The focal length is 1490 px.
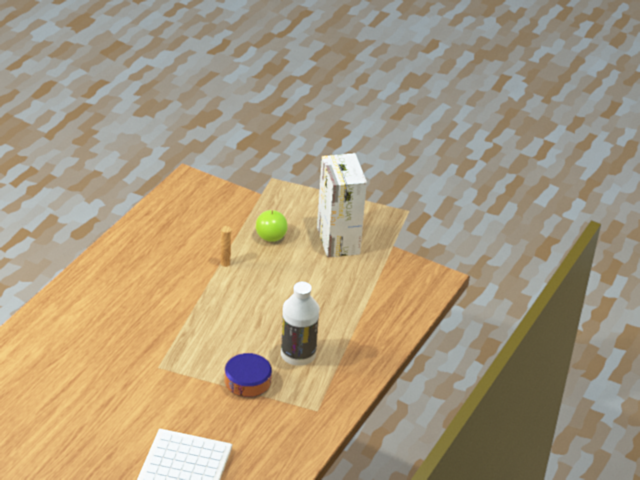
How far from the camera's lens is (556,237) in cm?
410.8

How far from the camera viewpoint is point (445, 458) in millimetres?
2284

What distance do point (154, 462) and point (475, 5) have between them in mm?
2936

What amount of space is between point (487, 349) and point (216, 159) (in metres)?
1.04

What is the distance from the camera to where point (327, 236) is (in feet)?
9.65

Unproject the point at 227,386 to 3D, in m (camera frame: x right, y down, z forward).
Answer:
(-0.165, 0.261, 2.656)

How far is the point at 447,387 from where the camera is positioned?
3.63m

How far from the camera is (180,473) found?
8.152 feet

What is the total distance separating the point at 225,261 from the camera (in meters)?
2.92

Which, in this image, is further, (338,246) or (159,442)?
(338,246)

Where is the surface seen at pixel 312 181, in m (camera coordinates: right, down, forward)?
(-0.021, -0.167, 4.245)

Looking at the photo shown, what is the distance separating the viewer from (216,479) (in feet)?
8.13

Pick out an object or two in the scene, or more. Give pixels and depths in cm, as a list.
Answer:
- can [248, 374]: 264.5 cm
- box [341, 205]: 288.3 cm

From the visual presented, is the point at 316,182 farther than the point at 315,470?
Yes

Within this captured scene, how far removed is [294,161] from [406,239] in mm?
458

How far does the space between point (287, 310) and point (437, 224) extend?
1.52m

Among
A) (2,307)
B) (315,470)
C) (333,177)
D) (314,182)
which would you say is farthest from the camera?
(314,182)

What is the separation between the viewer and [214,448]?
2.53 metres
